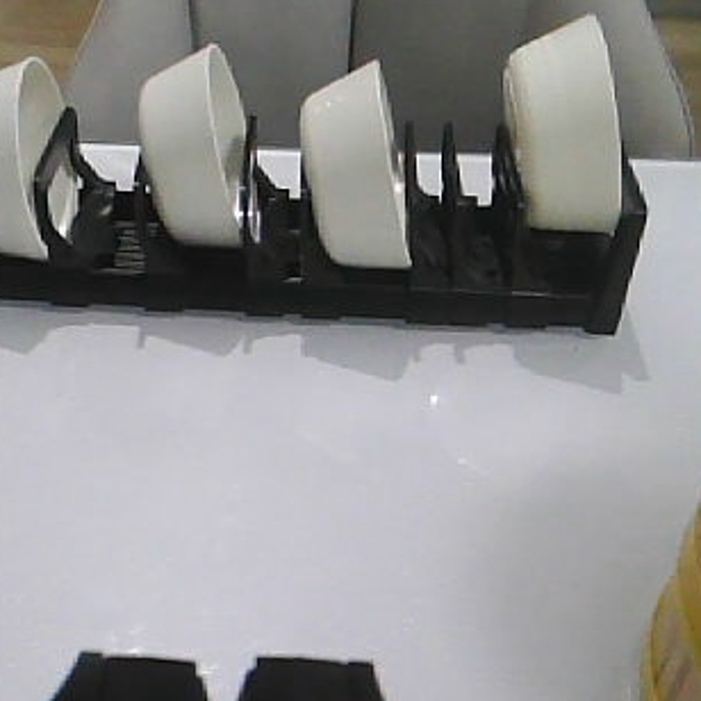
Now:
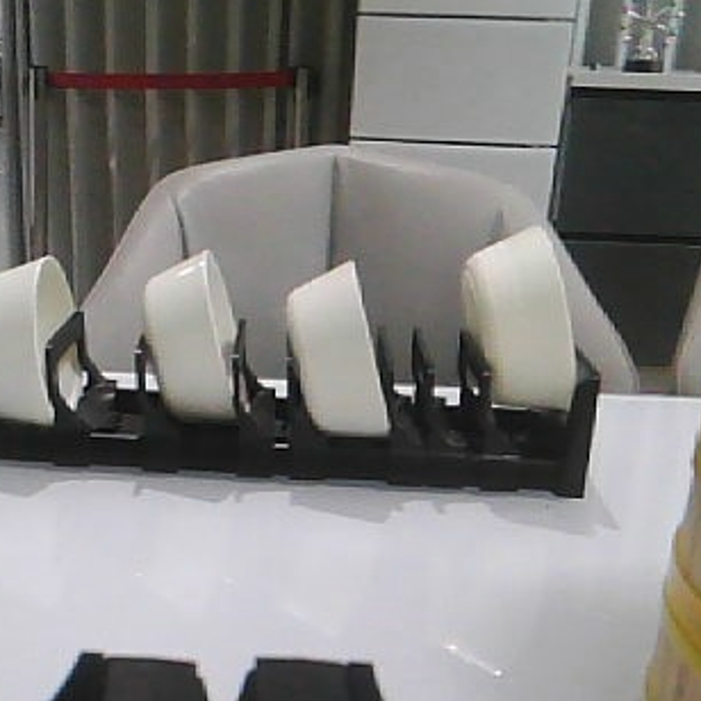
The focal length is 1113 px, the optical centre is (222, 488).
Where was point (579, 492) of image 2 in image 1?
[612, 328]
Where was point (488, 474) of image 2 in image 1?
[515, 310]
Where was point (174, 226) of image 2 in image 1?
out of view
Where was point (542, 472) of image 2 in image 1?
[574, 306]
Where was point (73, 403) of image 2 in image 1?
[68, 228]
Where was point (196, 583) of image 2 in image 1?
[202, 475]
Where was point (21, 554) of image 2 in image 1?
[22, 437]
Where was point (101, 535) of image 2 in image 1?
[103, 407]
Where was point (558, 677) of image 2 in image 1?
[565, 598]
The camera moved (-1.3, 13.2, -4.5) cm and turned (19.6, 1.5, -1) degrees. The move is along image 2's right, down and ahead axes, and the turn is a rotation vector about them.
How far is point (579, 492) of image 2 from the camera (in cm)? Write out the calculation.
Match in image 1: (612, 328)
Lens distortion: small
With the camera's turn undone = (612, 328) rotated by (-19.6, -1.5, 1) degrees = (583, 719)
Shift in y = 719 - 492 = 227 px
Pixels from centre = 719 - 488 = 231 px
Depth = (focal length * move down - pixels from centre * move ahead) / shift = (1113 * 13.2 - 231 * (-4.5)) / 227 = (14691.6 - (-1039.5)) / 227 = 15731.1 / 227 = 69.3 cm
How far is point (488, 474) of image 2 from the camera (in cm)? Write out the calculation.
Match in image 1: (515, 310)
Lens distortion: small
With the camera's turn undone = (515, 310) rotated by (-19.6, -1.5, 1) degrees = (485, 699)
Shift in y = 699 - 474 = 225 px
Pixels from centre = 699 - 488 = 211 px
Depth = (focal length * move down - pixels from centre * move ahead) / shift = (1113 * 13.2 - 211 * (-4.5)) / 225 = (14691.6 - (-949.5)) / 225 = 15641.1 / 225 = 69.5 cm
